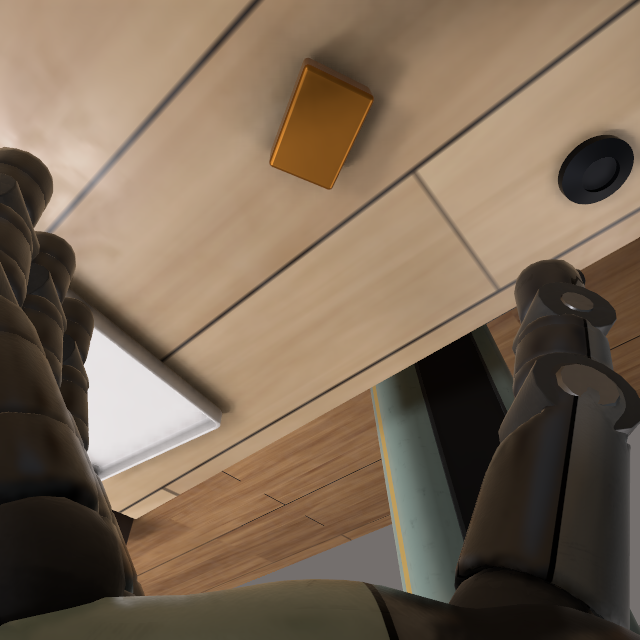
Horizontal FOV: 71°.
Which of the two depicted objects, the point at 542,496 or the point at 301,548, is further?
the point at 301,548

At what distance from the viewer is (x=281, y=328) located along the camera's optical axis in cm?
28.8

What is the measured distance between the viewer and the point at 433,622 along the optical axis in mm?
36

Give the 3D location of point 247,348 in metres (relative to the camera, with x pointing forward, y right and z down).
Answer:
(0.298, -0.049, 0.019)

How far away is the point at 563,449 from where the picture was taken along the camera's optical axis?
3.01 inches

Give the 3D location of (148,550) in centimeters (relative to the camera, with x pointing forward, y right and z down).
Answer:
(213.7, -82.4, 110.8)

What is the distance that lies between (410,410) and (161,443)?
1.264 feet

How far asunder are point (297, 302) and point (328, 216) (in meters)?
0.060

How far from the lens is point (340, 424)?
1.568 meters

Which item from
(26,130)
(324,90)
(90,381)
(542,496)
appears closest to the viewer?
(542,496)

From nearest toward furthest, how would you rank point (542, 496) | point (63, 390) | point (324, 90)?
point (542, 496) → point (63, 390) → point (324, 90)

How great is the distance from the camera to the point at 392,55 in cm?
19.2

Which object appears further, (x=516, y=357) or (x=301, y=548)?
(x=301, y=548)

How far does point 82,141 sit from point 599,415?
0.231m

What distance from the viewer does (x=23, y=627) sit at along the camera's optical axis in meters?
0.033

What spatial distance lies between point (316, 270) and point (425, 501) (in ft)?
1.281

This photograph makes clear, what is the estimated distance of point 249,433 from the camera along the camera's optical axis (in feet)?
1.173

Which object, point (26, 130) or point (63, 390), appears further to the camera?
point (26, 130)

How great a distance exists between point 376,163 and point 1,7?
16.7 centimetres

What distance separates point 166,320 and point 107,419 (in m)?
0.112

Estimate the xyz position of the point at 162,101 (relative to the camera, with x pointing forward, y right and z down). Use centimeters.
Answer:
(20.0, -7.1, -9.8)

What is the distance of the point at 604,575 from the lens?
0.201 feet

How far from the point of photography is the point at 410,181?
0.228 meters
